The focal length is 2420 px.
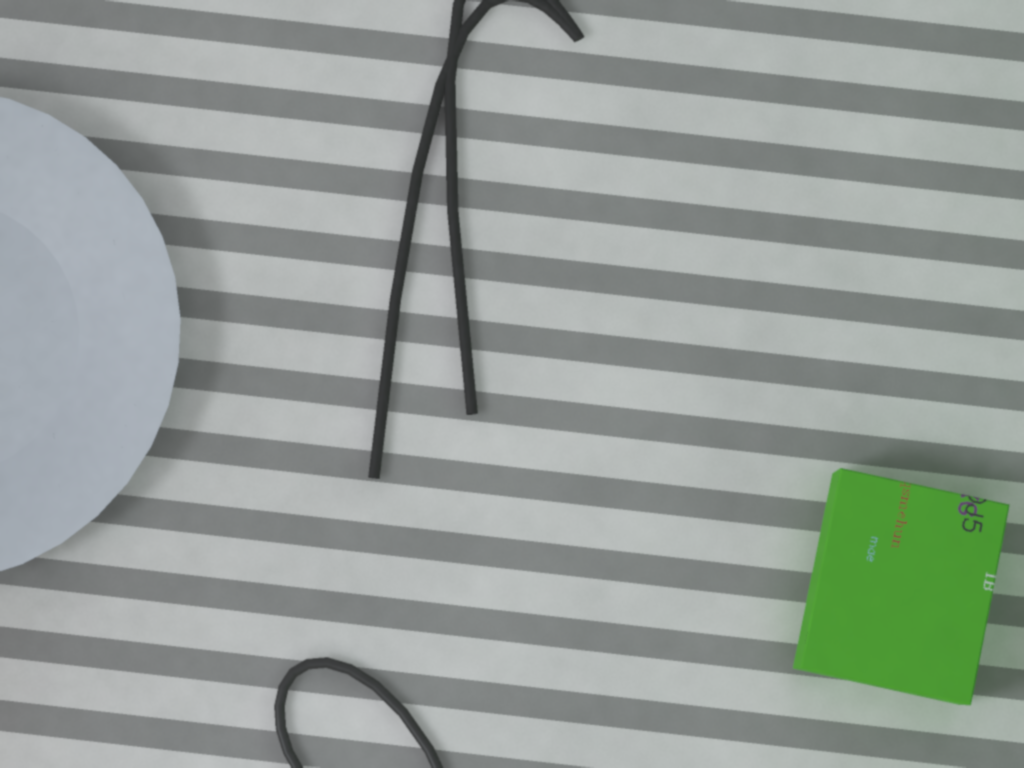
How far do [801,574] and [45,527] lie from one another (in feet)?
1.05

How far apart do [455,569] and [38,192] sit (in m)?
0.24

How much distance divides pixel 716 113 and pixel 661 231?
58mm

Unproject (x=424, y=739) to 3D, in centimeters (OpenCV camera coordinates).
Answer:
(-3.7, 14.9, 101.6)

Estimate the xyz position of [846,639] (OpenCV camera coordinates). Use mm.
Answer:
(138, 105, 998)

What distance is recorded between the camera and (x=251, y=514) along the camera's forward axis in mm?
1032

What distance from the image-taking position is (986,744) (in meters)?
1.02

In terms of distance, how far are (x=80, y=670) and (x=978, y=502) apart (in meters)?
0.38

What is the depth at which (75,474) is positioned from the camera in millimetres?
1021

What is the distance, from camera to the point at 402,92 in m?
1.05

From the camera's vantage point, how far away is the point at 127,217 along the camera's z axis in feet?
3.38

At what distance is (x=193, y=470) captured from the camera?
3.395 ft

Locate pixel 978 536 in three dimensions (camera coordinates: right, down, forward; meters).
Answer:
(0.193, 0.063, 1.003)

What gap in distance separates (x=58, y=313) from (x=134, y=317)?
3.5cm

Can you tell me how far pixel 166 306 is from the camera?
3.365ft

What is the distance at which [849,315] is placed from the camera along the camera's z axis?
1043 mm

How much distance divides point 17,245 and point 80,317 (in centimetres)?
4.2

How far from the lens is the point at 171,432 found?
1.04 metres
